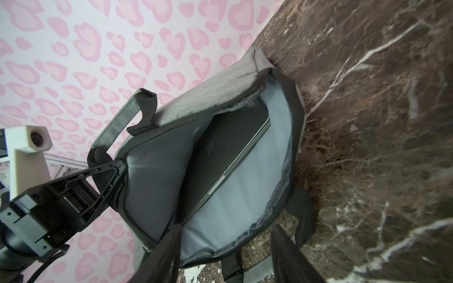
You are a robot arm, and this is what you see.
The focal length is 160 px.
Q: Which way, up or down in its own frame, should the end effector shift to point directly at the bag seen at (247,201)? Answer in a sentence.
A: In gripper coordinates, pointing straight at the bag seen at (247,201) requires the gripper to move down.
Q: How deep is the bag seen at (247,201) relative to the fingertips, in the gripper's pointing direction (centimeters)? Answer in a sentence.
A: Along the tool axis, the bag seen at (247,201) sits beyond the tool tip by 13.1 cm.
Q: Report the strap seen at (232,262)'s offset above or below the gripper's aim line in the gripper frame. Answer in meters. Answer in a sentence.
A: For the arm to point straight at the strap seen at (232,262), its up/down shift in the gripper's own frame is 0.182 m down.
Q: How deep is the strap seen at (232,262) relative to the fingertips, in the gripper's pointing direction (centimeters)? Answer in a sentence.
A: Along the tool axis, the strap seen at (232,262) sits beyond the tool tip by 8.1 cm.
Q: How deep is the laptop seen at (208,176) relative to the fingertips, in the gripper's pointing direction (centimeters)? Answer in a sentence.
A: Along the tool axis, the laptop seen at (208,176) sits beyond the tool tip by 21.0 cm.
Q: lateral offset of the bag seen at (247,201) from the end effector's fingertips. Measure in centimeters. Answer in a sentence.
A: The side-to-side move that centers the gripper on the bag seen at (247,201) is 3.7 cm to the right.
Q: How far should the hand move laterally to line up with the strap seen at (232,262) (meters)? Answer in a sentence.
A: The left/right gap between the gripper fingers and the strap seen at (232,262) measures 0.010 m to the right.
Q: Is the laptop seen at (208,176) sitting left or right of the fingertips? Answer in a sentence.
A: Relative to the end effector, the laptop seen at (208,176) falls on the left.
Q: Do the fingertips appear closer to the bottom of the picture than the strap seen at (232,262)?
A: No.
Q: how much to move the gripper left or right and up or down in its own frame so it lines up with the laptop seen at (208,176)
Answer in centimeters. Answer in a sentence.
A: In the end effector's frame, pointing the fingers straight at the laptop seen at (208,176) calls for a shift of 3.7 cm to the left and 12.4 cm down.
